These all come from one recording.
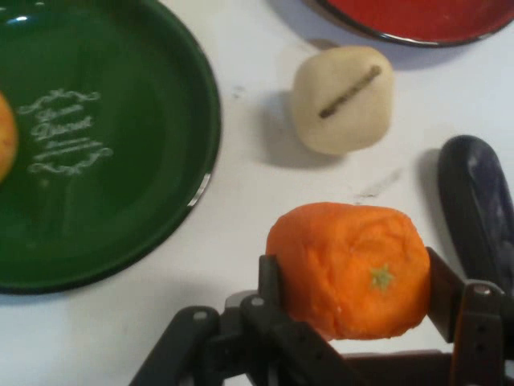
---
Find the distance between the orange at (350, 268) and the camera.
15 centimetres.
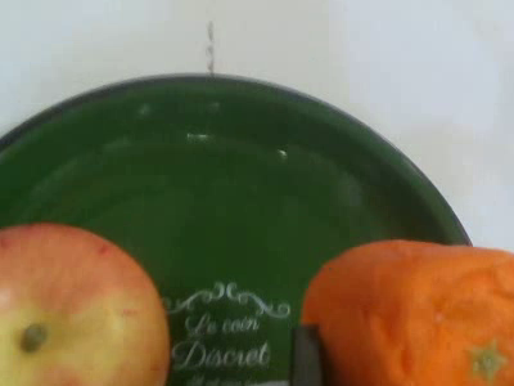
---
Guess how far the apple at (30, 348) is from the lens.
23 centimetres.
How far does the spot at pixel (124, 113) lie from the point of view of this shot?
31 centimetres.
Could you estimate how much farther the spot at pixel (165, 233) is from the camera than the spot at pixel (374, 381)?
17 centimetres.
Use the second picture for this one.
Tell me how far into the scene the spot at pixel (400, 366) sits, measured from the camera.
15 centimetres.
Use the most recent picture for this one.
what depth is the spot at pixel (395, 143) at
35 centimetres.
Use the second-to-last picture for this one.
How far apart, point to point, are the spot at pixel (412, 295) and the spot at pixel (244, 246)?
19 centimetres.
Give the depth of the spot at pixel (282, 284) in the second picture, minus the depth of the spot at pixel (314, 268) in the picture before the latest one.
17 centimetres.
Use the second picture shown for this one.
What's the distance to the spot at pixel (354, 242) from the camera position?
33 centimetres.
